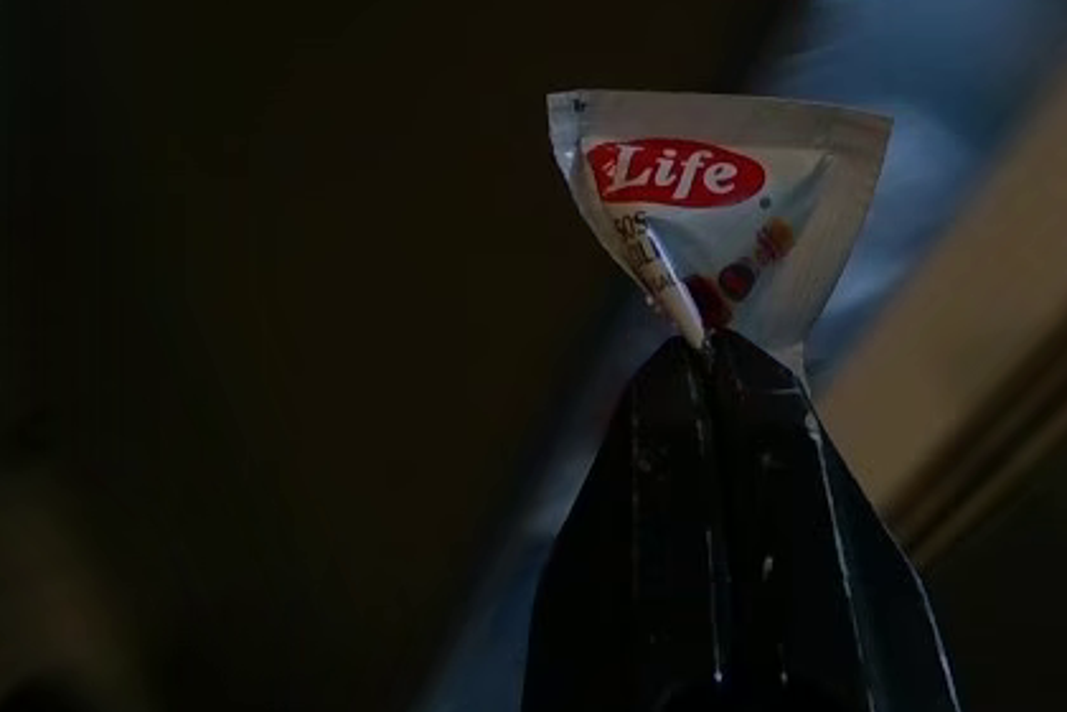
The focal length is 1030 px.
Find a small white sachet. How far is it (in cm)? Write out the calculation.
Position in the image: (710, 204)
Edge pixels: (564, 174), (855, 247)
Size in pixels = √((855 - 564)² + (247 - 174)²) = 300 px
Actual size ≈ 3.4 cm
Depth = focal length · actual size / size in pixels = 1030 · 3.4 / 300 = 11.7 cm
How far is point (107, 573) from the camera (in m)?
0.826
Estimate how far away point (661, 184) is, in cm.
10.8
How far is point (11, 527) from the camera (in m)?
0.883
